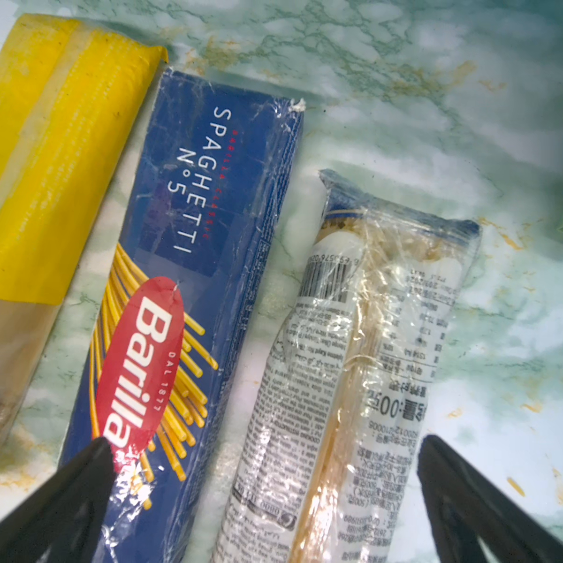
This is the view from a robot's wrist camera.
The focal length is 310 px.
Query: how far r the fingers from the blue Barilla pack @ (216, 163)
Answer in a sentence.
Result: The gap from the gripper tips to the blue Barilla pack is around 117 mm.
